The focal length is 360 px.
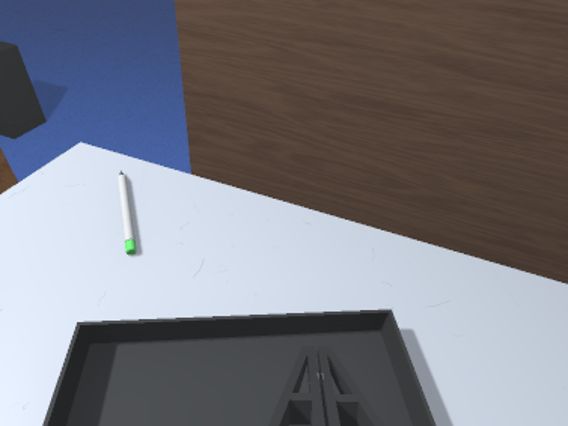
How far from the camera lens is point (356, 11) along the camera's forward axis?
50.0cm

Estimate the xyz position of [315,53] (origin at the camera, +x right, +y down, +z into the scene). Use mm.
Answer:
(47, -242, 551)

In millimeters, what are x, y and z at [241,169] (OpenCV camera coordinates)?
(-88, -90, 739)

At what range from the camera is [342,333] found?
11.13 inches

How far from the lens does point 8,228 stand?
0.332m

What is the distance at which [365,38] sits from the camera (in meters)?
0.517

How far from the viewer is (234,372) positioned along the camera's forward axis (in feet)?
0.823

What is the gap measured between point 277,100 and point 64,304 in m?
0.461

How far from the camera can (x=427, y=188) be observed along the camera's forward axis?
0.632 meters

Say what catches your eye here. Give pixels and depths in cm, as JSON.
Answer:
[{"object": "pen", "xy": [127, 216], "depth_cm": 34.7}, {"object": "tray", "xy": [211, 407], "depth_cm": 23.3}]

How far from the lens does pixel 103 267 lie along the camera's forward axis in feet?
1.017

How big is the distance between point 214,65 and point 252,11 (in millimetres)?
114

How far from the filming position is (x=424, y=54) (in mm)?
507
